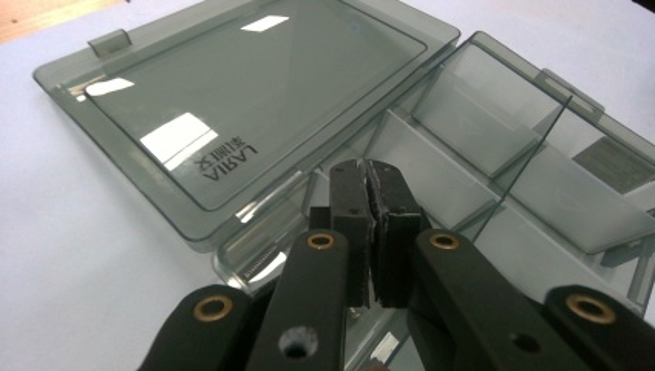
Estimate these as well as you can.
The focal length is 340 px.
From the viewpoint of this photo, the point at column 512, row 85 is 20.1 cm away.
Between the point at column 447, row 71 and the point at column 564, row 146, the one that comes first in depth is the point at column 447, row 71.
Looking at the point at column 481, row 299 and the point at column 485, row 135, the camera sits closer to the point at column 481, row 299.
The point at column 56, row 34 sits 19.3 cm from the camera.
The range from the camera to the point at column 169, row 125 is 17.9 cm.
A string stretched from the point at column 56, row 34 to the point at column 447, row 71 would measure 22.2 cm.
